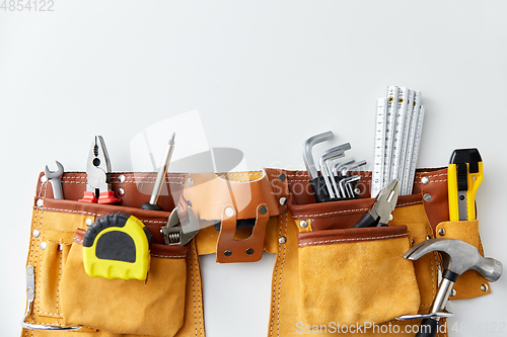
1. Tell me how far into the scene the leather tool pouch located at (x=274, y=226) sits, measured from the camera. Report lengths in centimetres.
56.4 centimetres
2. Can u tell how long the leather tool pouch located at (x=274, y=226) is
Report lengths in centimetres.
52.6 centimetres
